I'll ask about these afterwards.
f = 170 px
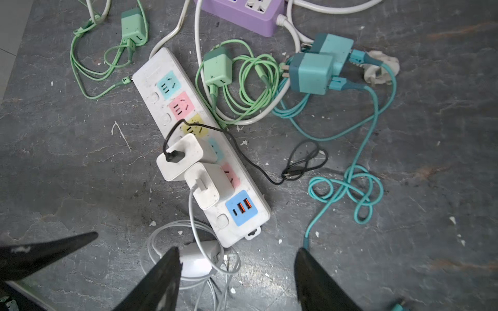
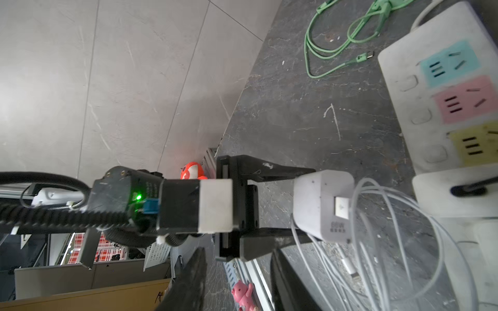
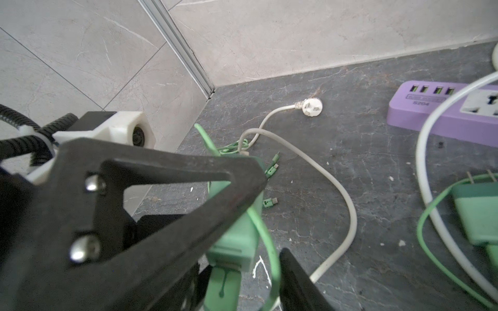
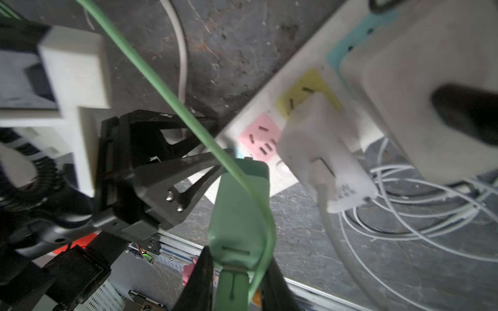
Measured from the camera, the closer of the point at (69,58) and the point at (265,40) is the point at (69,58).
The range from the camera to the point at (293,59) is 115 millimetres.
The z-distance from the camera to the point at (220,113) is 184 millimetres.
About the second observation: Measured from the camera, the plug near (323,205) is 131 millimetres away.
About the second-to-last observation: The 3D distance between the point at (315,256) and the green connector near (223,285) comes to 171 millimetres.
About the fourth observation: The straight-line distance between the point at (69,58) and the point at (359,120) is 163 millimetres.
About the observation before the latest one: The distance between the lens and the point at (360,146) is 248 millimetres.
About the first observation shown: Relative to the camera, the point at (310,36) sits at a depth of 264 millimetres.
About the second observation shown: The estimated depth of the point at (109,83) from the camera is 536 millimetres.
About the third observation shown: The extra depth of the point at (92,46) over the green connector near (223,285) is 326 millimetres.
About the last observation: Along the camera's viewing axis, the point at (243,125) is 148 millimetres out.
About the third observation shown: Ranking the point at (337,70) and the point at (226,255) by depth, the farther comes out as the point at (337,70).
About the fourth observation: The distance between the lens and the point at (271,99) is 130 millimetres.
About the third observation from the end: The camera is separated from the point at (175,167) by 767 millimetres.
